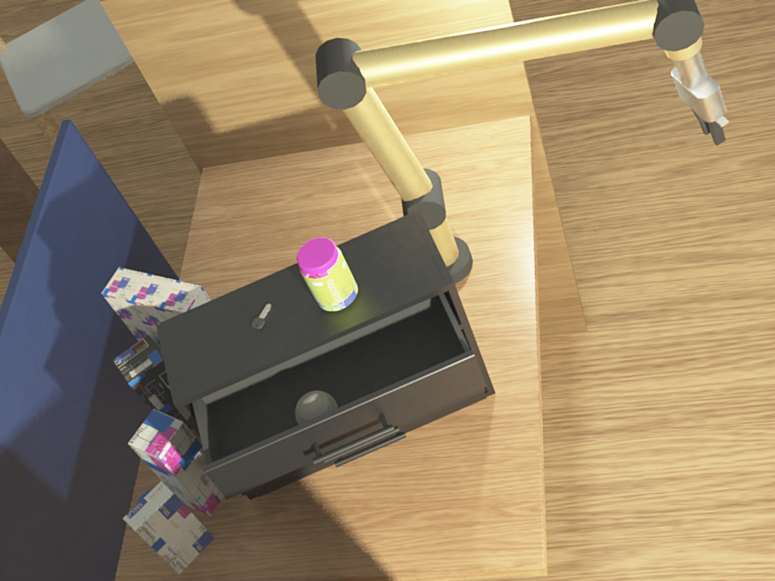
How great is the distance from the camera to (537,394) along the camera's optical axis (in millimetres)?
1931

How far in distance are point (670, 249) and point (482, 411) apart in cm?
128.6

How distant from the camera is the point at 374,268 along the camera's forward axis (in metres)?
1.774

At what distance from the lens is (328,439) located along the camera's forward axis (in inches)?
66.10

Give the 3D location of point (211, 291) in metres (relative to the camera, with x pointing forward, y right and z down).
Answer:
(2.291, -0.359, 0.002)

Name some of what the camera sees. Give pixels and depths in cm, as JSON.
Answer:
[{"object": "jar", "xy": [327, 274], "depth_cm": 167.3}]

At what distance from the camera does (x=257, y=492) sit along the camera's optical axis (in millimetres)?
1931

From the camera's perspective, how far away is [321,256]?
5.490 feet

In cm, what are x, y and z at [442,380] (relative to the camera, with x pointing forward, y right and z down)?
(165.9, 8.1, 13.2)

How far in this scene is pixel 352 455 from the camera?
1.884m

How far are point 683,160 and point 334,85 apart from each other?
1.740 metres

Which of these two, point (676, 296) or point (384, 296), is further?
point (676, 296)

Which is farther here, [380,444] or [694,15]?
[380,444]

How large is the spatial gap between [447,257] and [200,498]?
62.5 centimetres

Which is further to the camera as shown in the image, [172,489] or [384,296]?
[172,489]

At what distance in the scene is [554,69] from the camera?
3584mm

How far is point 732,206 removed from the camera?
10.043 feet

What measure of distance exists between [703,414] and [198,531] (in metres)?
1.358
